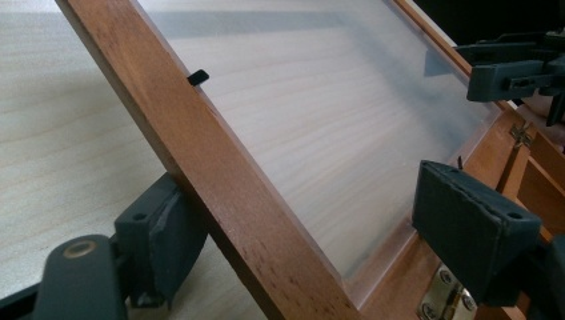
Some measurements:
Query: From where this photo was taken, how far away is the point at (x=295, y=175)?
Result: 153 mm
Query: From where this photo was taken, how far away is the point at (x=187, y=138)?
Result: 71 mm
Query: From where this photo was taken, how far away is the point at (x=464, y=188)?
Result: 72 mm
Query: From where this photo was taken, how far away is the point at (x=152, y=159)?
Result: 120 mm
Query: From where this photo was taken, how far away is the point at (x=253, y=100)?
Result: 168 mm
Query: From where this photo was taken, how far away is the point at (x=312, y=204)?
Result: 148 mm
Query: For this image, is the point at (x=349, y=259) less than 200 mm away from the camera? Write 1 for yes and 0 for no.
Result: 1
